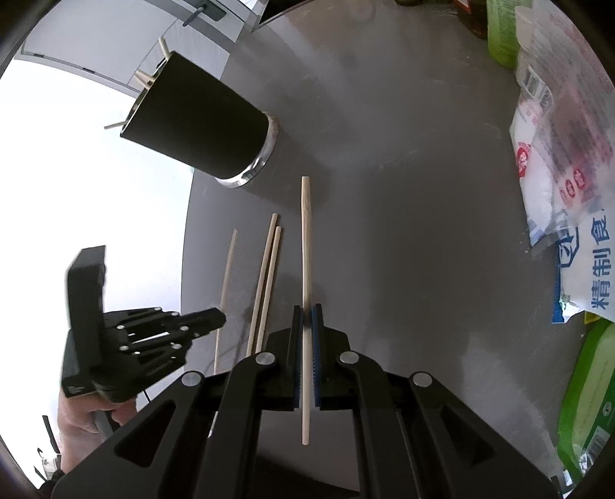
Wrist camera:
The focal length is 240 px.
Operator: How far is pixel (369,152) from where the picture was taken?
Robot: 20 centimeters
Operator: How far is pixel (156,90) from where the picture was taken?
Robot: 14 centimeters
Operator: How far is pixel (203,161) from where the picture was taken?
Robot: 24 centimeters
Operator: How far is pixel (472,184) from where the picture was taken?
Robot: 14 centimeters
